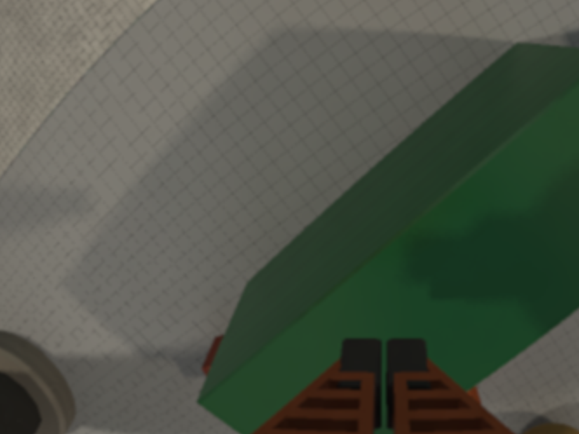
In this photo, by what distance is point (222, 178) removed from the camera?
23.6cm

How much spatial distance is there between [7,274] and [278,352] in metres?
0.212

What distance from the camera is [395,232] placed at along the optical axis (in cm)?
13.7

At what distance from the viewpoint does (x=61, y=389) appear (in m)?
0.294

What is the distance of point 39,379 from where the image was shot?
0.922 feet

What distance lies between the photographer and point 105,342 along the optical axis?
0.283 metres

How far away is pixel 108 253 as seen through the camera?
0.854 feet

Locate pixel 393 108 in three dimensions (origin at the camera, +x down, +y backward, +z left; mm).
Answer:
(-48, -213, -45)

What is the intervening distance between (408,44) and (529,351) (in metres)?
0.175

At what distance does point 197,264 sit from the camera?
25.4 centimetres

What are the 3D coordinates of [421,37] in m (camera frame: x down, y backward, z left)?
(-0.078, -0.200, -0.054)

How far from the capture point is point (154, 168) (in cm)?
23.9

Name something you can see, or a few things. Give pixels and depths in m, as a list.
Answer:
- block [463, 234]: 0.132 m
